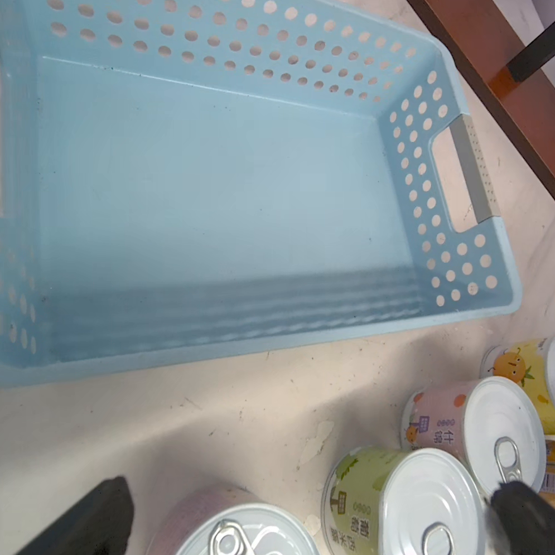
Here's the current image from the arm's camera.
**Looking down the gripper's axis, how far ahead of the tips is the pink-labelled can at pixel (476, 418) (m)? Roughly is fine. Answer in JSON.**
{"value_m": 0.12}

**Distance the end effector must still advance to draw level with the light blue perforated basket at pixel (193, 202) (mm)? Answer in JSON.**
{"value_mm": 190}

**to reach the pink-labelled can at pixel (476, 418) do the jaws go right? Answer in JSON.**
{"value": true}

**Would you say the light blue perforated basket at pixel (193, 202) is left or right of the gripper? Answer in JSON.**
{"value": "left"}

